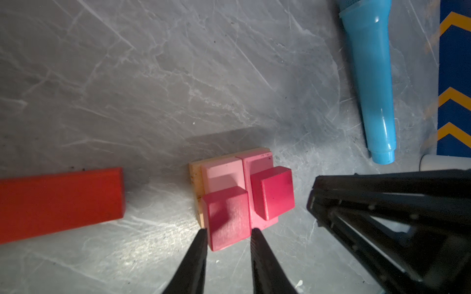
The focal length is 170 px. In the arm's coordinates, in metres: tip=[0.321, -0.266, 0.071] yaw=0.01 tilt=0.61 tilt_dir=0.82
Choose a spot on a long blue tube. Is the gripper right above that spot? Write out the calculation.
Long blue tube: pixel (363, 14)
Going straight down, the gripper lands at: (219, 228)
Gap right in the picture ≈ 0.179 m
Gap up in the picture ≈ 0.182 m
Picture right, in the arm's axes = (cos(yaw), sin(yaw)) = (cos(0.01), sin(0.01)) = (1.000, 0.010)
Picture up, in the arm's axes = (-sin(yaw), cos(yaw)) = (-0.010, 1.000)
Move = gap right · picture right + gap up · picture up = 0.179 · (1.000, 0.010) + 0.182 · (-0.010, 1.000) = (0.177, 0.184) m
Target = tip + move = (0.321, -0.266) + (0.177, 0.184) = (0.498, -0.082) m
Length of the move = √(0.177² + 0.184²) = 0.255 m
Lined up (within 0.02 m)? 0.255 ≥ 0.02, so no
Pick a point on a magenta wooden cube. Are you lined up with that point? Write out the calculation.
Magenta wooden cube: pixel (226, 212)
Going straight down, the gripper lands at: (219, 228)
Gap right in the picture ≈ 0.005 m
Gap up in the picture ≈ 0.009 m
Picture right, in the arm's axes = (cos(yaw), sin(yaw)) = (cos(0.01), sin(0.01)) = (1.000, 0.010)
Picture up, in the arm's axes = (-sin(yaw), cos(yaw)) = (-0.010, 1.000)
Move = gap right · picture right + gap up · picture up = 0.005 · (1.000, 0.010) + 0.009 · (-0.010, 1.000) = (0.005, 0.009) m
Target = tip + move = (0.321, -0.266) + (0.005, 0.009) = (0.326, -0.257) m
Length of the move = √(0.005² + 0.009²) = 0.010 m
Lined up (within 0.02 m)? 0.010 < 0.02, so yes
